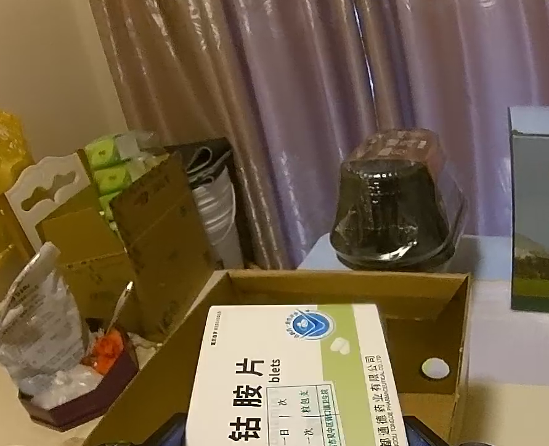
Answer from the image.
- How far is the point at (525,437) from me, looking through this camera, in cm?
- around 30 centimeters
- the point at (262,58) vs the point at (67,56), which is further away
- the point at (67,56)
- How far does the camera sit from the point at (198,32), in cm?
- around 147 centimeters
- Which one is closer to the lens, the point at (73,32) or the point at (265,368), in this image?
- the point at (265,368)
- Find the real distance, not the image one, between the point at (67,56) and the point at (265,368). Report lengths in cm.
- around 188 centimeters
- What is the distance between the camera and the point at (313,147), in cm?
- around 154 centimeters
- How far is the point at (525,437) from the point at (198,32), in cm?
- around 150 centimeters
